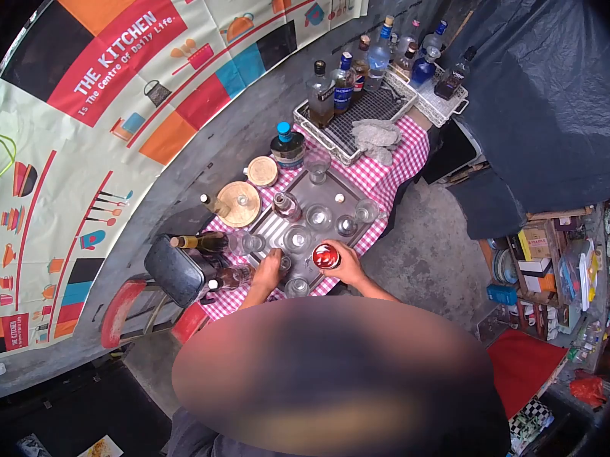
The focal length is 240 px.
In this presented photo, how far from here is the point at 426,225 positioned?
5.033ft

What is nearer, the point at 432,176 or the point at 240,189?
the point at 240,189

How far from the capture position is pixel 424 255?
151.8 centimetres

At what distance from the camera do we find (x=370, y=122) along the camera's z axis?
66.8 centimetres

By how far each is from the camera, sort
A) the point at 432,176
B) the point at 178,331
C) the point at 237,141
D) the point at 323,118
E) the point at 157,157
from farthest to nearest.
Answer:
the point at 432,176, the point at 178,331, the point at 323,118, the point at 237,141, the point at 157,157

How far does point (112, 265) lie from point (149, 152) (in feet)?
1.290

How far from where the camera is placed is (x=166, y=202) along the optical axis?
1.848ft

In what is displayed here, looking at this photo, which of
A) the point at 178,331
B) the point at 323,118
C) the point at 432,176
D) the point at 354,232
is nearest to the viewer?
the point at 323,118

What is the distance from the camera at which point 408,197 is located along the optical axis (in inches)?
60.14

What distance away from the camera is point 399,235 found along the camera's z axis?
1538mm

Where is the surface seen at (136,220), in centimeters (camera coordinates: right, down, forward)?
(-43.6, -1.8, 49.2)

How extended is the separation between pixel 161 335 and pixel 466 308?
96.16 inches

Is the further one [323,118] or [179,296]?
[323,118]

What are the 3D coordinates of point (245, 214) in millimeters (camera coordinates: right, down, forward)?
(-199, -47, 776)

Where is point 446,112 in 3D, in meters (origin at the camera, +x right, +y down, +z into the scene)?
(0.607, -0.491, 0.779)

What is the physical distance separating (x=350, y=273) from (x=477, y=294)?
162.1 centimetres

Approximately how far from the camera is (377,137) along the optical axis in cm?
64.3

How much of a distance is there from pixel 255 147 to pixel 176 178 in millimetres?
307

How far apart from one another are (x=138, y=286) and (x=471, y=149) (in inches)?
65.19

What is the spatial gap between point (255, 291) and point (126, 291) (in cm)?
50.5

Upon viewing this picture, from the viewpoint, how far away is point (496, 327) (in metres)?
1.410

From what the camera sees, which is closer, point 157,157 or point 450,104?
point 157,157

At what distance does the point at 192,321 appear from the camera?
1069 mm
